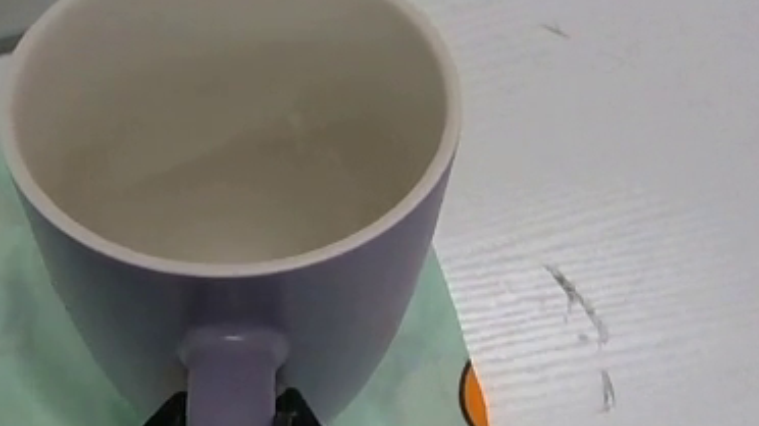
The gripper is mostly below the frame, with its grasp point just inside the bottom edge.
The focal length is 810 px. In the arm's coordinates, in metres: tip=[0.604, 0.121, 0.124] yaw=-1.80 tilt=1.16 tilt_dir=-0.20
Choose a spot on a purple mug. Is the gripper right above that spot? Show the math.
Purple mug: at (235, 117)
Spot straight below the gripper: (236, 411)
Error right in the image ~ -0.002 m
Error up in the image ~ 0.071 m
Image right, in the arm's axes = (cos(yaw), sin(yaw)) = (cos(-1.80), sin(-1.80)) = (-0.227, -0.974)
Image up, in the arm's axes = (-sin(yaw), cos(yaw)) = (0.974, -0.227)
Move = error right * image right + error up * image up = -0.002 * (-0.227, -0.974) + 0.071 * (0.974, -0.227) = (0.070, -0.014) m
Target = tip + move = (0.604, 0.121) + (0.070, -0.014) = (0.674, 0.107) m
Distance to move = sqrt(0.070**2 + (-0.014)**2) = 0.071 m
Lined up (within 0.02 m)? 0.071 >= 0.02, so no
